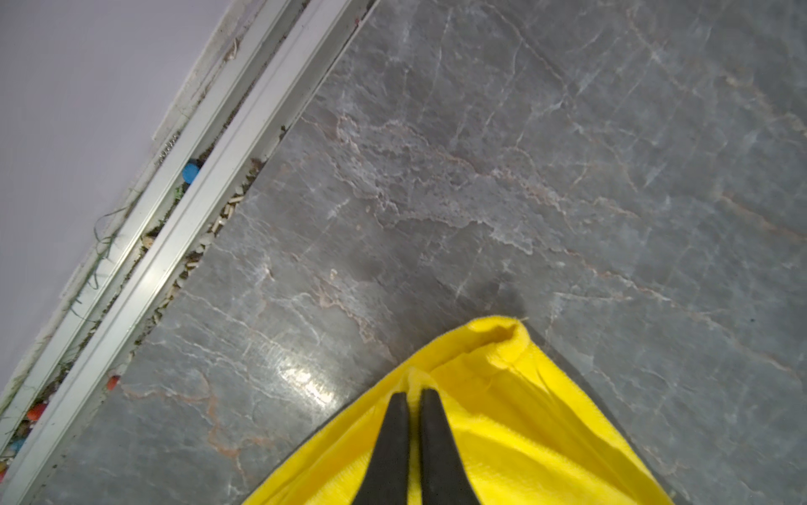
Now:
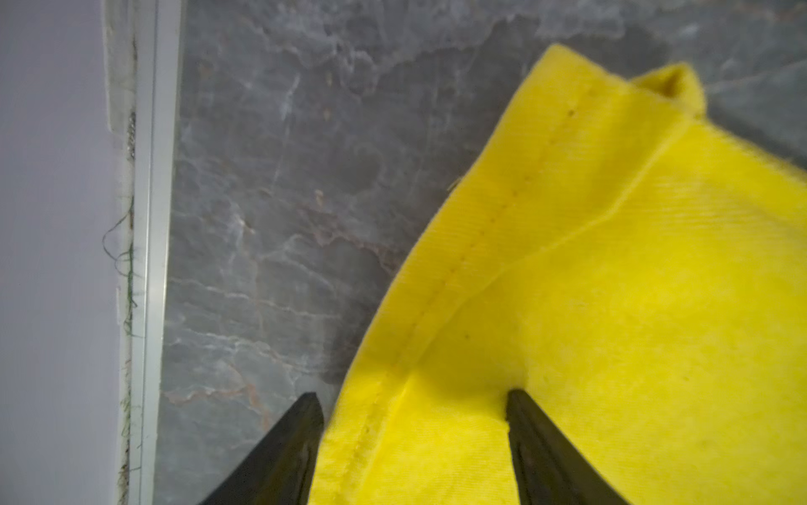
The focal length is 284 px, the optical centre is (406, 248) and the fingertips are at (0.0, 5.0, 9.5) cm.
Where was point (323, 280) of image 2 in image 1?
[313, 330]
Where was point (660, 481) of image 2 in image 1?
out of view
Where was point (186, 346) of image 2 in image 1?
[168, 349]
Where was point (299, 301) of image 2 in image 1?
[287, 340]
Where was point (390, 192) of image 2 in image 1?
[382, 288]
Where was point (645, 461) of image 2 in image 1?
out of view
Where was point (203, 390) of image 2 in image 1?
[164, 391]
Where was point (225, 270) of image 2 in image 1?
[237, 299]
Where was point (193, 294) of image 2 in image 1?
[198, 309]
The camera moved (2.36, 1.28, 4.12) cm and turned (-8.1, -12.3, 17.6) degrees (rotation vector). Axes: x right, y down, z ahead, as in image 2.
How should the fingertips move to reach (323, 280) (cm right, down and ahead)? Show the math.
In image 1: (313, 330)
Lens distortion: small
Without the rotation = (313, 330) rotated by (8.1, 12.3, -17.6) degrees = (399, 300)
Parallax in x = 399 - 323 = 76 px
Pixels from centre = 399 - 406 = -7 px
Depth = (focal length × move right - pixels from centre × move ahead) / parallax = (284 × 2.36 - (-7) × 4.12) / 76 = (670.24 - (-28.84)) / 76 = 699.08 / 76 = 9.2 cm
Right of the camera = (x - centre x) × depth / focal length = (323 - 406) × 9.2 / 284 = -2.7 cm
Down from the camera = (y - centre y) × depth / focal length = (280 - 248) × 9.2 / 284 = 1.0 cm
Offset = (right, down, depth) - fingertips = (-2.7, 1.0, 9.2) - (0.0, 5.0, 9.5) = (-2.7, -4.0, -0.3) cm
Would closing now pinch that exact spot? no
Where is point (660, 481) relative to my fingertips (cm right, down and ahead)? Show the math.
In image 1: out of view, so can't triangulate
Depth ≈ 9.5 cm
Right of the camera ≈ 8.5 cm
Down from the camera ≈ 7.3 cm
Offset = (right, down, depth) - fingertips = (8.5, 7.3, 9.5) - (0.0, 5.0, 9.5) = (8.5, 2.3, 0.0) cm
Would closing now pinch that exact spot? no
